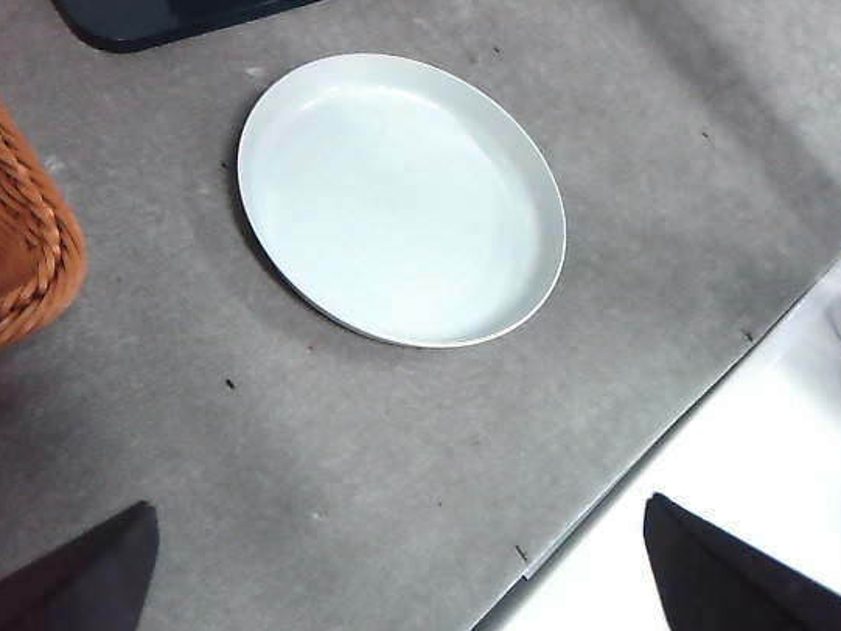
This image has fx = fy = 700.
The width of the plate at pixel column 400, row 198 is 18.8 centimeters.
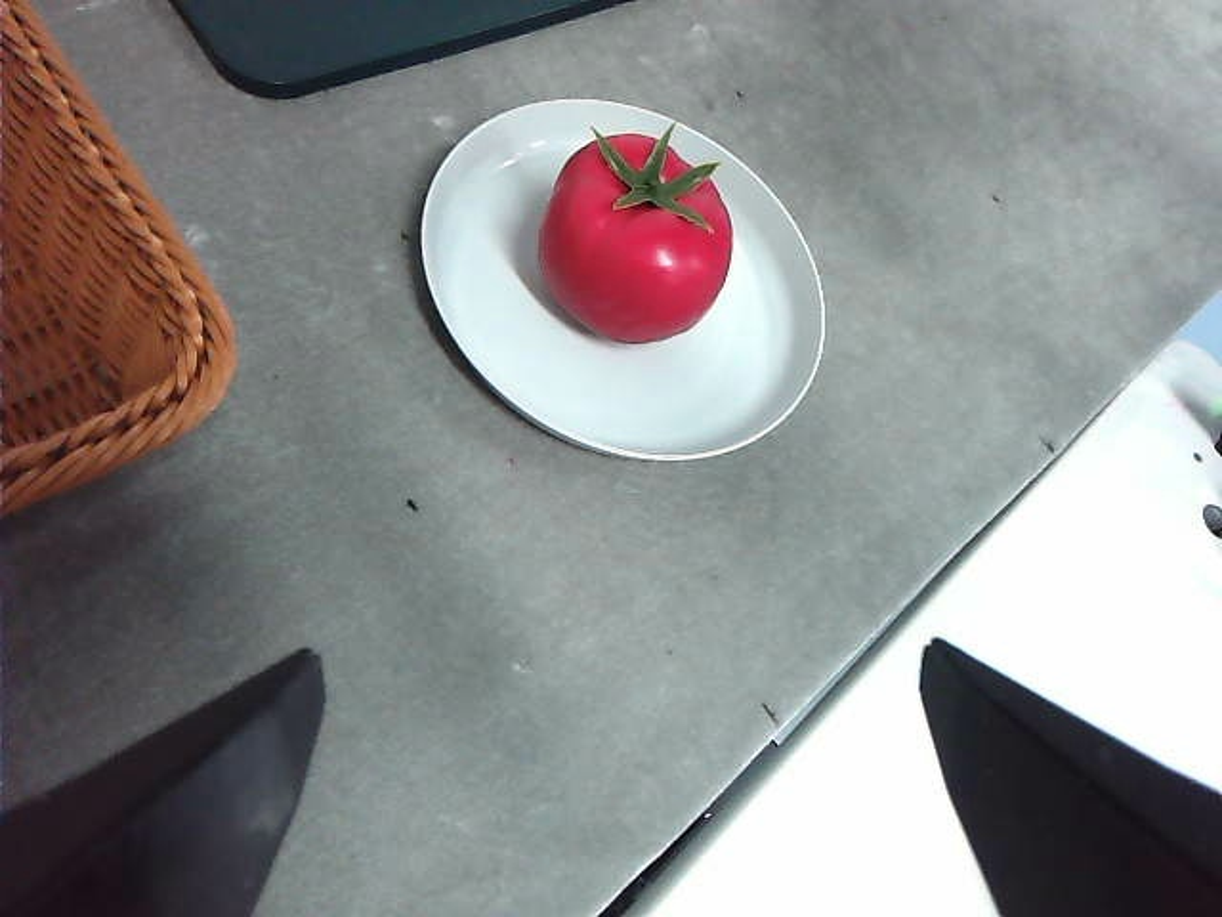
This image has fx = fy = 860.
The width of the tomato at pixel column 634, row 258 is 7.6 centimeters.
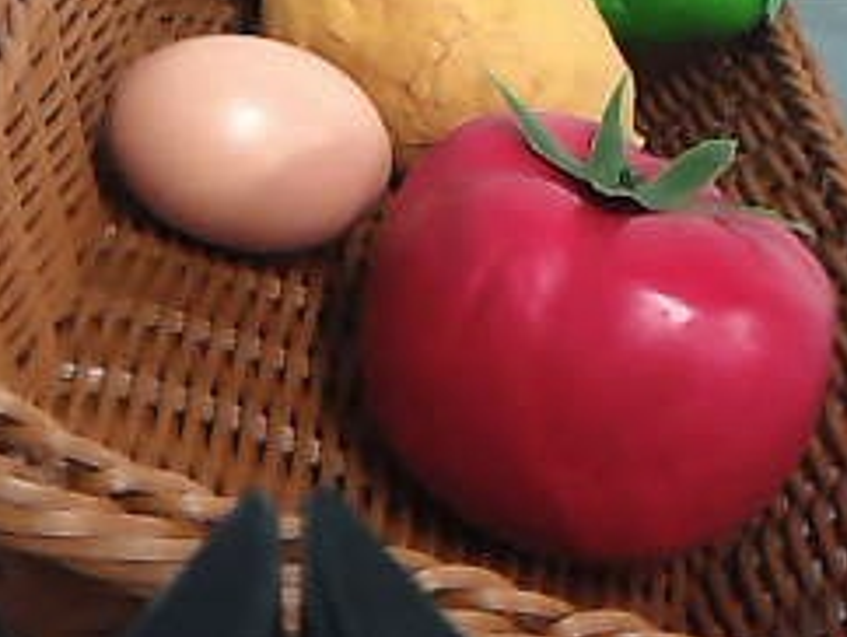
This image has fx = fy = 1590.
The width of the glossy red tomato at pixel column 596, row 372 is 7.7 centimeters.
